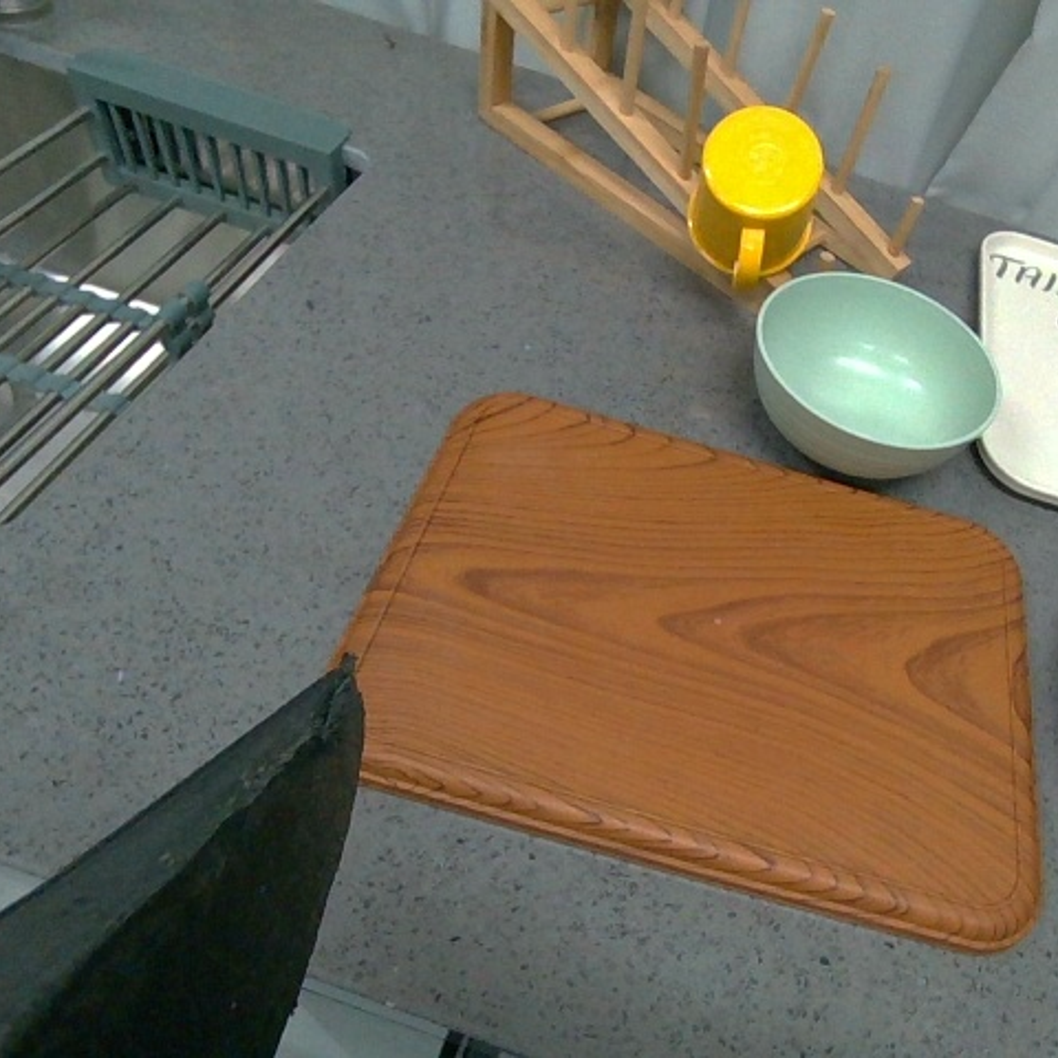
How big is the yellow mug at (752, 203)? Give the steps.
Physical size ≈ 9.2 cm
Edge pixels: (734, 277), (776, 108)
Apparent size = √((776 − 734)² + (277 − 108)²) = 174 px
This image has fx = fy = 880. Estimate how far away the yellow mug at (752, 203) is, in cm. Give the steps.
Depth = focal length × physical size / apparent size = 880 × 9.2 / 174 = 46.5 cm
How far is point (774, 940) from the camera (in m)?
0.330
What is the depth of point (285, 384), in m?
0.458
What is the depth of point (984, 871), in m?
0.347
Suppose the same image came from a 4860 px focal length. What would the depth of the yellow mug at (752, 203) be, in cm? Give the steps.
Depth = focal length × physical size / apparent size = 4860 × 9.2 / 174 = 257.0 cm
